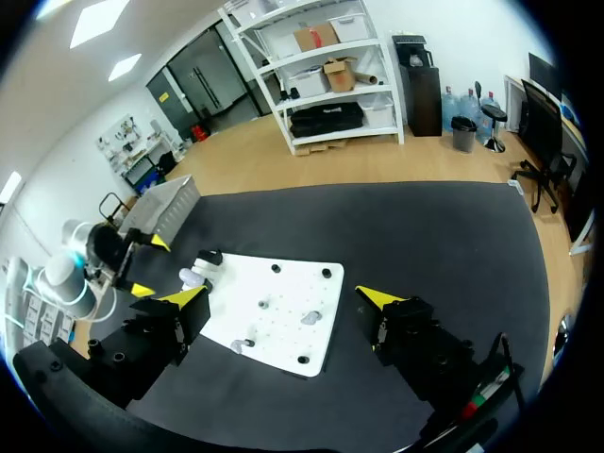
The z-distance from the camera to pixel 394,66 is 52.8 inches.
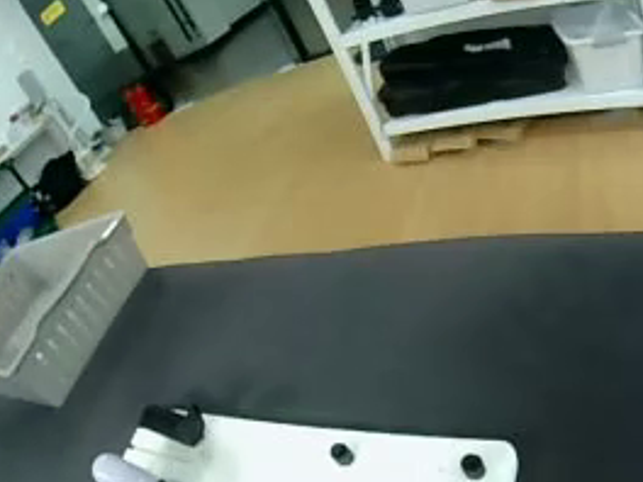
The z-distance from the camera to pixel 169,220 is 107.6 inches.
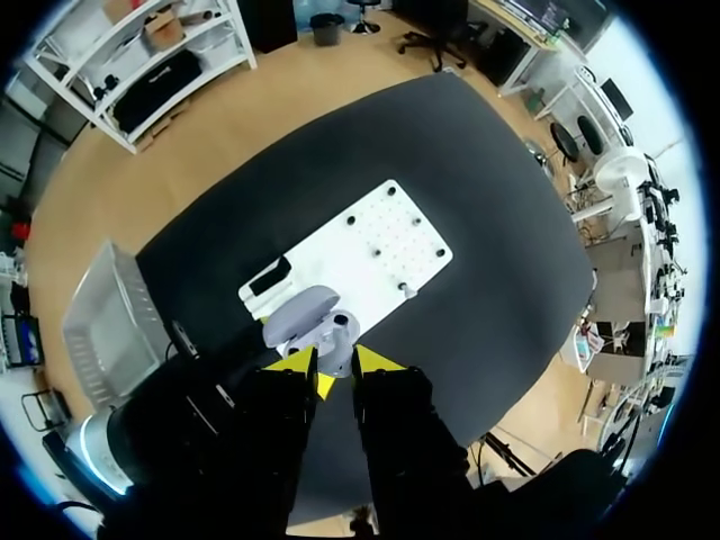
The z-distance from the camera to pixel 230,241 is 13.6 inches.
